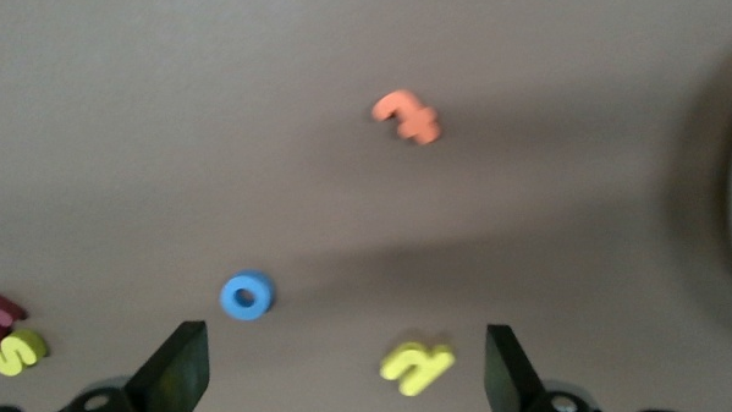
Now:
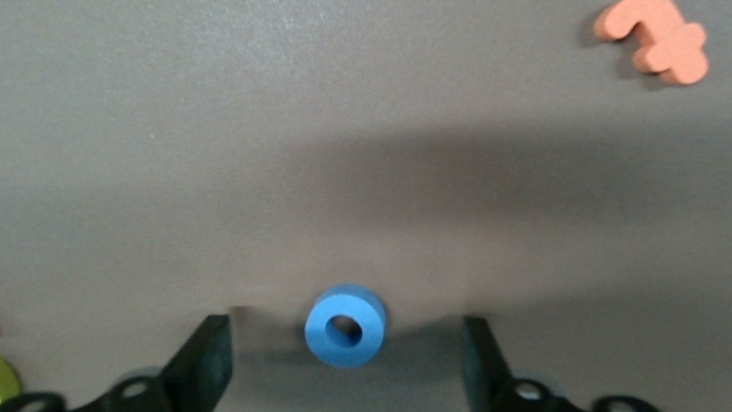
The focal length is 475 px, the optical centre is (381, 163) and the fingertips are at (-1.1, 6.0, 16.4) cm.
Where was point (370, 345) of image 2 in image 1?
[259, 304]
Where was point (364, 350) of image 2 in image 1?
[258, 308]
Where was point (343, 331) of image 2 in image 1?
[244, 297]
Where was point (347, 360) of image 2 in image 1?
[247, 314]
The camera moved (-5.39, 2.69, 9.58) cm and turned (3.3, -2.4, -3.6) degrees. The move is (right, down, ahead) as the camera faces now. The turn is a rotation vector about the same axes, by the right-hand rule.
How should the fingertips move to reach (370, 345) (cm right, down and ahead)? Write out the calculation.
Same point in image 1: (259, 304)
Lens distortion: small
Without the rotation = (259, 304) rotated by (-3.3, 2.4, 3.6) degrees = (268, 325)
Shift in x = 268 - 370 = -102 px
Pixels from centre = 268 - 381 = -113 px
Depth = (focal length * move right - pixels from centre * move ahead) / shift = (475 * (-5.39) - (-113) * 9.58) / (-102) = (-2560.25 - (-1082.54)) / (-102) = -1477.71 / (-102) = 14.5 cm
Right of the camera = (x - centre x) * depth / focal length = (370 - 381) * 14.5 / 475 = -0.3 cm
Down from the camera = (y - centre y) * depth / focal length = (345 - 163) * 14.5 / 475 = 5.6 cm
Offset = (right, down, depth) - fingertips = (-0.3, 5.6, 14.5) - (-1.1, 6.0, 16.4) = (0.8, -0.4, -1.9) cm
Would closing now pinch that exact spot? yes
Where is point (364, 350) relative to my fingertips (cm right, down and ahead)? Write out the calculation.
Same point in image 1: (258, 308)
Lens distortion: small
Without the rotation = (258, 308) rotated by (-3.3, 2.4, 3.6) degrees = (267, 329)
Shift in x = 267 - 364 = -97 px
Pixels from centre = 267 - 381 = -114 px
Depth = (focal length * move right - pixels from centre * move ahead) / shift = (475 * (-5.39) - (-114) * 9.58) / (-97) = (-2560.25 - (-1092.12)) / (-97) = -1468.13 / (-97) = 15.1 cm
Right of the camera = (x - centre x) * depth / focal length = (364 - 381) * 15.1 / 475 = -0.5 cm
Down from the camera = (y - centre y) * depth / focal length = (350 - 163) * 15.1 / 475 = 5.9 cm
Offset = (right, down, depth) - fingertips = (-0.5, 5.9, 15.1) - (-1.1, 6.0, 16.4) = (0.6, -0.1, -1.3) cm
Would closing now pinch that exact spot? yes
